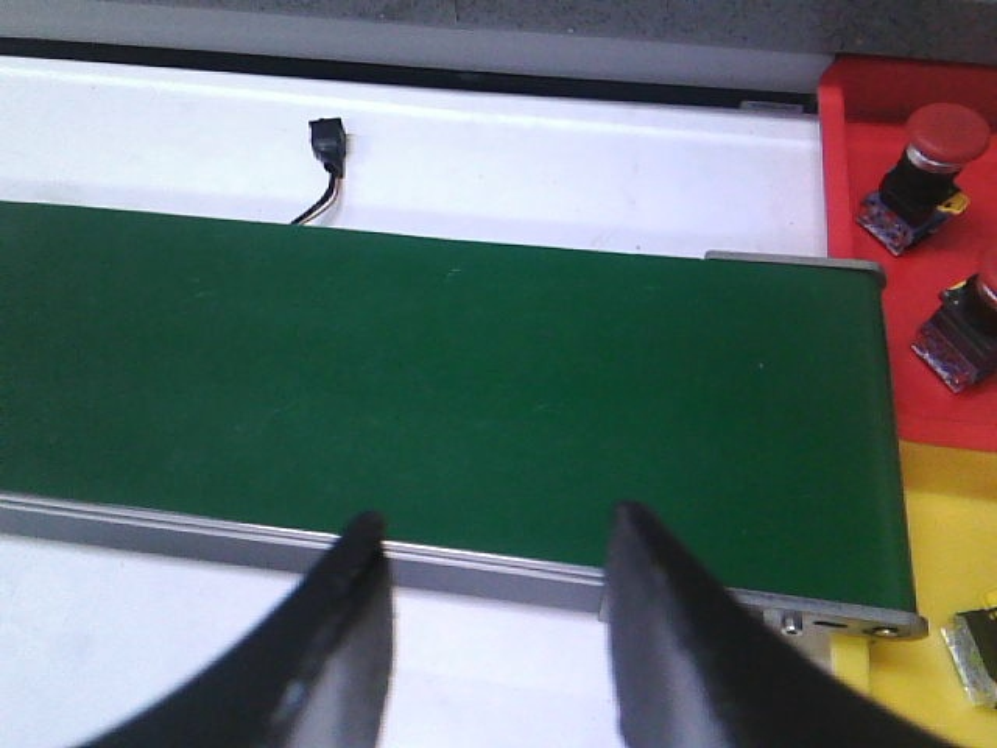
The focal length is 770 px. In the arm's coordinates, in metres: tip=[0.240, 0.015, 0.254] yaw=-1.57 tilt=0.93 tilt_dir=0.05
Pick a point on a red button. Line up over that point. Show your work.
Red button: at (951, 133)
Where the gripper would land: (549, 726)
Offset right in the picture ≈ 0.208 m
Offset up in the picture ≈ 0.255 m
Picture right, in the arm's axes = (cos(yaw), sin(yaw)) = (cos(-1.57), sin(-1.57)) = (0.001, -1.000)
Picture up, in the arm's axes = (-sin(yaw), cos(yaw)) = (1.000, 0.001)
Move = offset right × picture right + offset up × picture up = 0.208 × (0.001, -1.000) + 0.255 × (1.000, 0.001) = (0.255, -0.208) m
New position = tip + move = (0.240, 0.015) + (0.255, -0.208) = (0.495, -0.193) m
Distance to move = √(0.255² + (-0.208)²) = 0.329 m
Lined up before moving (within 0.02 m)? 0.329 ≥ 0.02, so no
